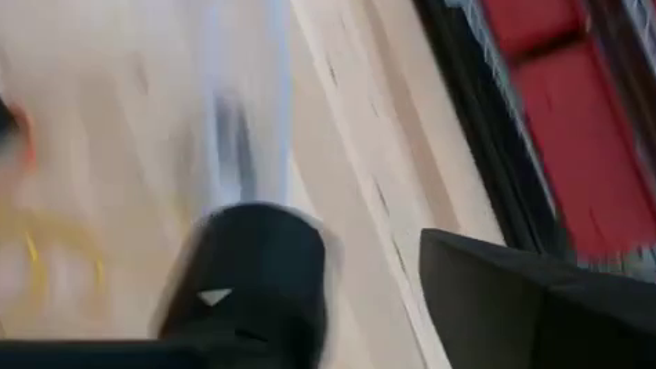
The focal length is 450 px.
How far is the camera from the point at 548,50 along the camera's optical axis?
3.836 feet

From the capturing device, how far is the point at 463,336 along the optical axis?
0.087 metres

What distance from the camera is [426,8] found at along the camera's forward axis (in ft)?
1.266

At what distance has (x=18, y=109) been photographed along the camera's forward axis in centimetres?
18.4

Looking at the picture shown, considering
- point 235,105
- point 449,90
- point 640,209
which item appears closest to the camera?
point 235,105

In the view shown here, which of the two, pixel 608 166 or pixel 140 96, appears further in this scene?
pixel 608 166

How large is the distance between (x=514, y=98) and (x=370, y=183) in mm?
1019

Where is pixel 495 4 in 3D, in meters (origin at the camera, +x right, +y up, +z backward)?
(0.448, 0.481, -1.177)

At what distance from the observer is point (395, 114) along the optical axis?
1.102 feet

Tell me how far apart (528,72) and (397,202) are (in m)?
1.018

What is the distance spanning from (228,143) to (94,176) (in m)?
0.070

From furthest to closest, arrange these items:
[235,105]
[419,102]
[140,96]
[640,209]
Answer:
[640,209] → [419,102] → [235,105] → [140,96]

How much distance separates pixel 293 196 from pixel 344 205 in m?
0.038

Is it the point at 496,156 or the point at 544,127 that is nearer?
the point at 496,156

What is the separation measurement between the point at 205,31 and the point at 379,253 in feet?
0.565

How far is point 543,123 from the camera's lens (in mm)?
1153

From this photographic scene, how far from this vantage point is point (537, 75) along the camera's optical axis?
3.776ft

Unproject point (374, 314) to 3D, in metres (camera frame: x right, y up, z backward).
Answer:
(0.029, -0.080, -0.277)

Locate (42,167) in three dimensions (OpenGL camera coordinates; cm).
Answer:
(-12.0, 0.7, -18.5)

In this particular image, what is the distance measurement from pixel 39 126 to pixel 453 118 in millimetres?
305

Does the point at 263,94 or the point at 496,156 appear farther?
the point at 496,156

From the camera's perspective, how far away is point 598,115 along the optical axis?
1.103m

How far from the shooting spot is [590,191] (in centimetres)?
112.5
